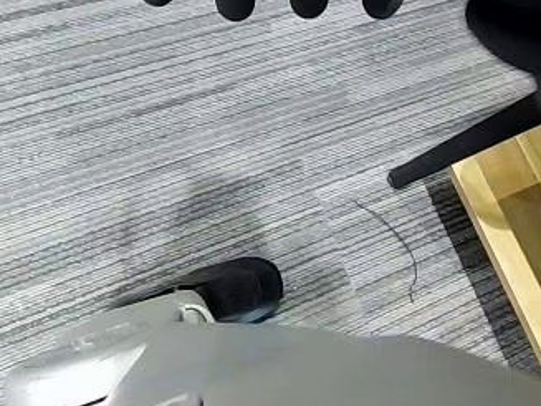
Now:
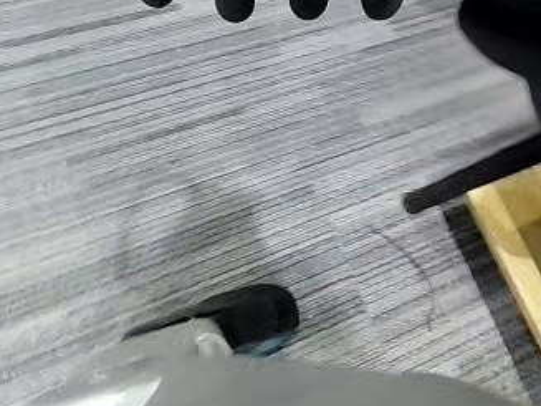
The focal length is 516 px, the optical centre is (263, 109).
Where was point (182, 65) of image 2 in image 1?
[172, 42]
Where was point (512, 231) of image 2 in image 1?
[492, 204]
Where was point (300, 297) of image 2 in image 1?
[285, 269]
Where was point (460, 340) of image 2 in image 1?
[442, 311]
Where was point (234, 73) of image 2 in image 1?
[223, 50]
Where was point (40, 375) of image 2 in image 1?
[26, 344]
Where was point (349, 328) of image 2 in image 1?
[333, 300]
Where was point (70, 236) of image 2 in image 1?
[58, 208]
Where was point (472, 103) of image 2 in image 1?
[461, 82]
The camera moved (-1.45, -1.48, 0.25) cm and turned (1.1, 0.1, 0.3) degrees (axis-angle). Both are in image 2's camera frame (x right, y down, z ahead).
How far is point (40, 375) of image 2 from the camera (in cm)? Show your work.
In image 1: (26, 344)
Lens distortion: small
Corrected for the turn = (26, 344) rotated by (-1.1, -0.1, -0.3) degrees = (24, 358)
Shift in y = 358 − 375 = -17 px
Pixels from centre = 358 − 109 = 249 px
Depth = (focal length × move down − pixels from centre × move ahead) / shift = (516 × (-1.48) − 249 × 0.25) / (-17) = (-763.68 − 62.25) / (-17) = -825.93 / (-17) = 48.6 cm
